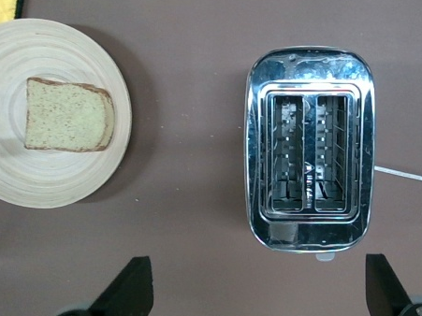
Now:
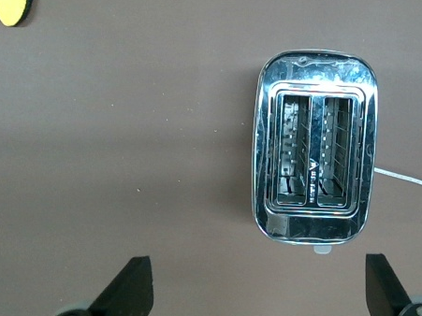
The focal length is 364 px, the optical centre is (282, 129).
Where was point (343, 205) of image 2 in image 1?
[343, 209]
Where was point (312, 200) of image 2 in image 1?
[309, 206]
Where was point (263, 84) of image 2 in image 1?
[252, 85]
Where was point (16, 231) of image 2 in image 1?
[17, 246]
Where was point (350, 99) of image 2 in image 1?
[345, 97]
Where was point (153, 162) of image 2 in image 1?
[150, 170]
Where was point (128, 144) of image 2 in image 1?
[124, 153]
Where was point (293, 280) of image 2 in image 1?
[299, 286]
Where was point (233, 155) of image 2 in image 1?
[231, 160]
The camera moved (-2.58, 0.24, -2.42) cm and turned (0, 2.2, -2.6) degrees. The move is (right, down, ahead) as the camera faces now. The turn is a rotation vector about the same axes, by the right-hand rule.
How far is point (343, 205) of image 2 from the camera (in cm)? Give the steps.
In image 1: (343, 209)
Lens distortion: small
With the camera's turn undone = (343, 209) rotated by (0, -2.2, 2.6) degrees = (325, 211)
Parallax in x = 325 − 343 = -18 px
Pixels from centre = 325 − 282 = 43 px
Depth = (focal length × move right − pixels from centre × move ahead) ÷ parallax = (364 × (-2.58) − 43 × (-2.42)) ÷ (-18) = (-939.12 − (-104.06)) ÷ (-18) = -835.06 ÷ (-18) = 46.4 cm
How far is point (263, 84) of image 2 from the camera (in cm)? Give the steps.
In image 1: (252, 85)
Lens distortion: small
With the camera's turn undone = (252, 85) rotated by (0, -2.2, 2.6) degrees = (240, 83)
Parallax in x = 240 − 263 = -23 px
Pixels from centre = 240 − 282 = -42 px
Depth = (focal length × move right − pixels from centre × move ahead) ÷ parallax = (364 × (-2.58) − (-42) × (-2.42)) ÷ (-23) = (-939.12 − 101.64) ÷ (-23) = -1040.76 ÷ (-23) = 45.3 cm
